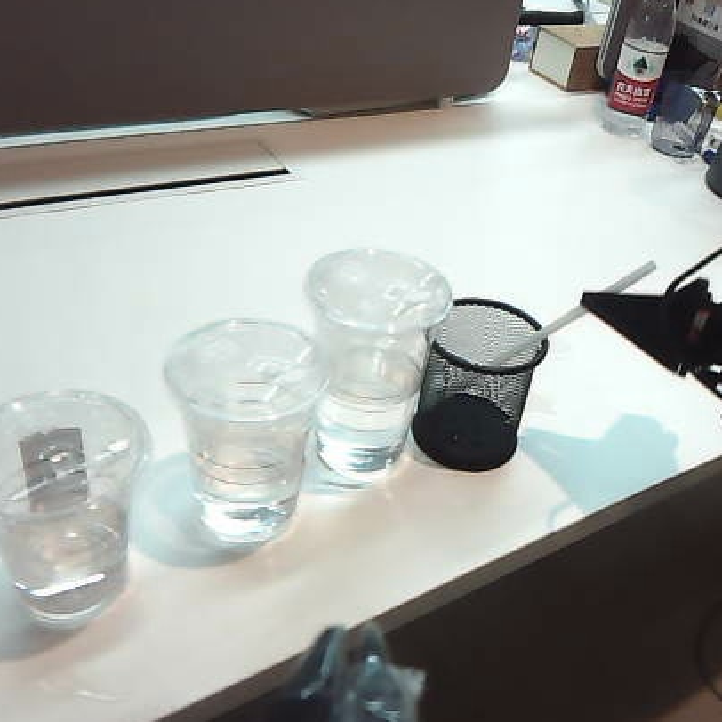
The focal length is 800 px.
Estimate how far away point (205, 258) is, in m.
0.785
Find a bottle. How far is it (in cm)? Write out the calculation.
Pixel: (649, 32)
Opposite edges: (622, 42), (666, 56)
Span in the image = √((666 − 622)² + (56 − 42)²) = 46 px
Real span ≈ 6.6 cm
Depth = focal length × real span / span in the image = 800 × 6.6 / 46 = 114.8 cm
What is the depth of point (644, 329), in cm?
52.4
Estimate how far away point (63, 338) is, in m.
0.658
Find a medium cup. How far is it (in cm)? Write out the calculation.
Pixel: (45, 466)
Opposite edges: (12, 400), (124, 578)
Span in the image = √((124 − 12)² + (578 − 400)²) = 210 px
Real span ≈ 12.0 cm
Depth = focal length × real span / span in the image = 800 × 12.0 / 210 = 45.7 cm
